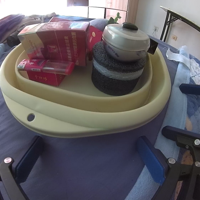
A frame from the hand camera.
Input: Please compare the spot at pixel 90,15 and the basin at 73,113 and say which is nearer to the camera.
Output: the basin at 73,113
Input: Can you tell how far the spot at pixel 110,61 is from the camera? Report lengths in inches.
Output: approximately 4.5 in
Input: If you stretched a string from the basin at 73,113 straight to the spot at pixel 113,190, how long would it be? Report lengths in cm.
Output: approximately 8.5 cm
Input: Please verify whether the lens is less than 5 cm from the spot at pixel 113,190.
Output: no
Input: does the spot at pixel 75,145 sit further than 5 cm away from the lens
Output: yes
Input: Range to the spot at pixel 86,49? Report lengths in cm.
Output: approximately 11.6 cm
